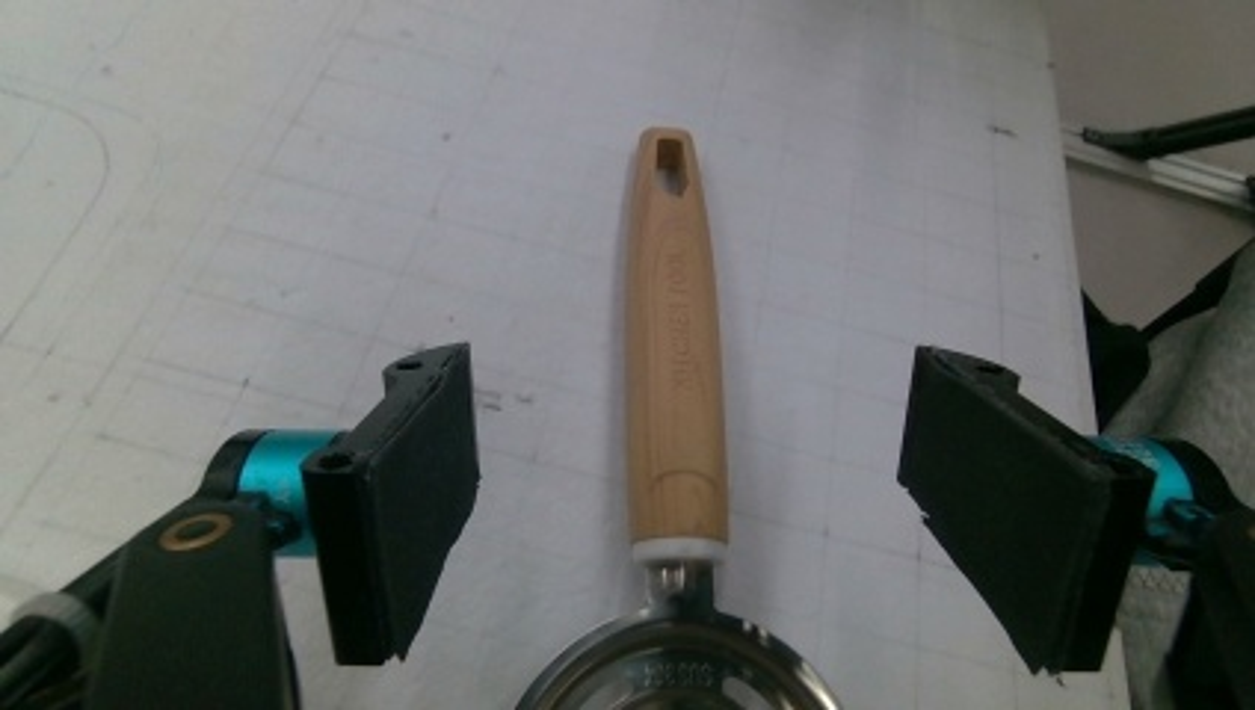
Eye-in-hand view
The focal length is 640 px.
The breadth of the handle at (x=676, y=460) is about 2.1 cm.
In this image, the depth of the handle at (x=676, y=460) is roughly 13.5 cm.
